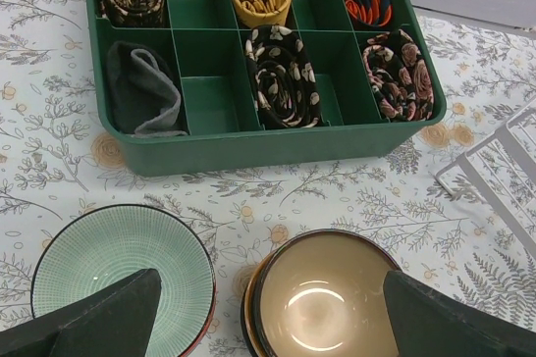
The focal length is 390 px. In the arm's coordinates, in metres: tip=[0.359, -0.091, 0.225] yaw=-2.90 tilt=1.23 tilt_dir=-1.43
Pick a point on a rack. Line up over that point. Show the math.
Rack: pixel (532, 170)
Going straight down, the gripper lands at: (211, 328)
Error right in the picture ~ 0.264 m
Error up in the picture ~ 0.134 m
Picture right, in the arm's axes = (cos(yaw), sin(yaw)) = (cos(-2.90), sin(-2.90)) = (-0.971, -0.239)
Picture up, in the arm's axes = (-sin(yaw), cos(yaw)) = (0.239, -0.971)
Move = error right * picture right + error up * picture up = 0.264 * (-0.971, -0.239) + 0.134 * (0.239, -0.971) = (-0.224, -0.193) m
Goal = tip + move = (0.359, -0.091) + (-0.224, -0.193) = (0.135, -0.284) m
Length of the move = sqrt((-0.224)**2 + (-0.193)**2) = 0.296 m
Lined up already (within 0.02 m)? 0.296 >= 0.02, so no
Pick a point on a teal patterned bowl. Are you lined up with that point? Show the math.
Teal patterned bowl: pixel (118, 239)
Going straight down, the gripper lands at: (211, 328)
Error right in the picture ~ -0.077 m
Error up in the picture ~ 0.055 m
Picture right, in the arm's axes = (cos(yaw), sin(yaw)) = (cos(-2.90), sin(-2.90)) = (-0.971, -0.239)
Picture up, in the arm's axes = (-sin(yaw), cos(yaw)) = (0.239, -0.971)
Move = error right * picture right + error up * picture up = -0.077 * (-0.971, -0.239) + 0.055 * (0.239, -0.971) = (0.088, -0.035) m
Goal = tip + move = (0.359, -0.091) + (0.088, -0.035) = (0.447, -0.126) m
Length of the move = sqrt(0.088**2 + (-0.035)**2) = 0.095 m
Lined up (within 0.02 m)? 0.095 >= 0.02, so no
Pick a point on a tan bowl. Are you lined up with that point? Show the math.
Tan bowl: pixel (323, 327)
Going straight down, the gripper lands at: (211, 328)
Error right in the picture ~ 0.082 m
Error up in the picture ~ -0.002 m
Picture right, in the arm's axes = (cos(yaw), sin(yaw)) = (cos(-2.90), sin(-2.90)) = (-0.971, -0.239)
Picture up, in the arm's axes = (-sin(yaw), cos(yaw)) = (0.239, -0.971)
Move = error right * picture right + error up * picture up = 0.082 * (-0.971, -0.239) + (-0.002) * (0.239, -0.971) = (-0.080, -0.018) m
Goal = tip + move = (0.359, -0.091) + (-0.080, -0.018) = (0.279, -0.109) m
Length of the move = sqrt((-0.080)**2 + (-0.018)**2) = 0.082 m
Lined up (within 0.02 m)? 0.082 >= 0.02, so no
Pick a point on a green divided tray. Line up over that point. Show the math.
Green divided tray: pixel (202, 38)
Going straight down, the gripper lands at: (211, 328)
Error right in the picture ~ -0.030 m
Error up in the picture ~ 0.250 m
Picture right, in the arm's axes = (cos(yaw), sin(yaw)) = (cos(-2.90), sin(-2.90)) = (-0.971, -0.239)
Picture up, in the arm's axes = (-sin(yaw), cos(yaw)) = (0.239, -0.971)
Move = error right * picture right + error up * picture up = -0.030 * (-0.971, -0.239) + 0.250 * (0.239, -0.971) = (0.089, -0.236) m
Goal = tip + move = (0.359, -0.091) + (0.089, -0.236) = (0.448, -0.327) m
Length of the move = sqrt(0.089**2 + (-0.236)**2) = 0.252 m
Lined up already (within 0.02 m)? 0.252 >= 0.02, so no
